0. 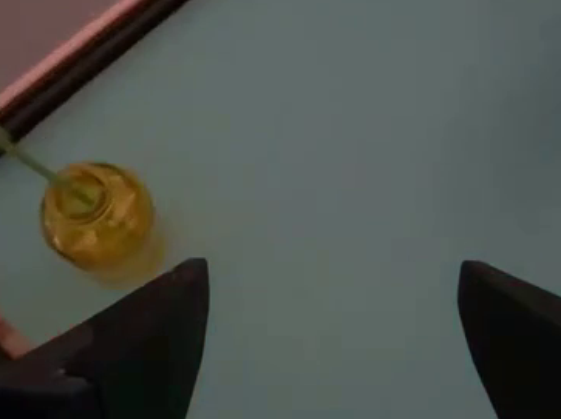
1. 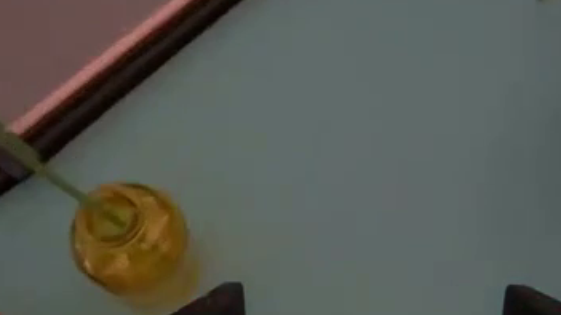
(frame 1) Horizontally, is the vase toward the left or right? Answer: Left
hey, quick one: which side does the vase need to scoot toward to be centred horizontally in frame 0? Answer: Right
